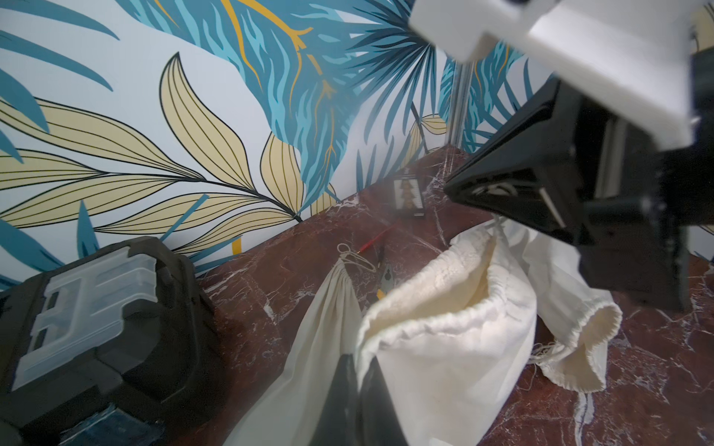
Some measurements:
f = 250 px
Is the spot at pixel (224, 390) nearer the camera than the spot at pixel (378, 367), or is it the reverse?

The nearer one is the spot at pixel (378, 367).

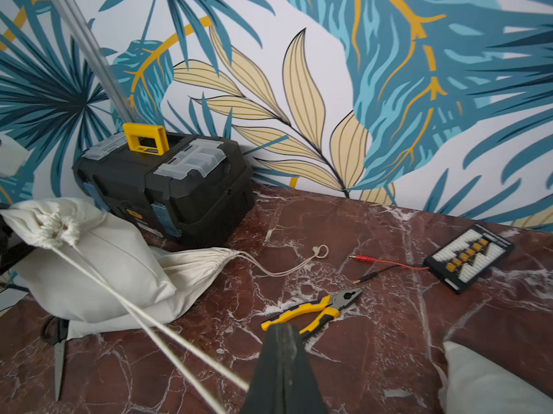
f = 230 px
Is the spot at pixel (244, 394) nearer the camera than the spot at pixel (33, 150), or is it the reverse?

The nearer one is the spot at pixel (244, 394).

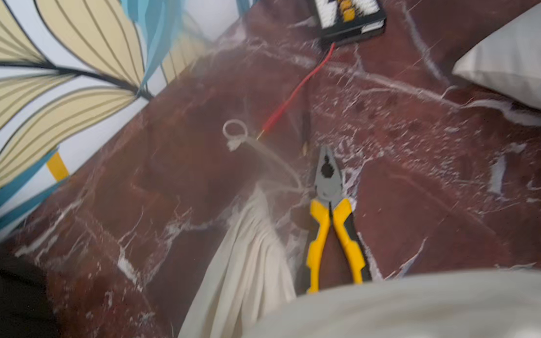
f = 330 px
Is the spot at pixel (209, 191) nearer the camera than the spot at pixel (158, 72), or is it the reverse?

The nearer one is the spot at pixel (209, 191).

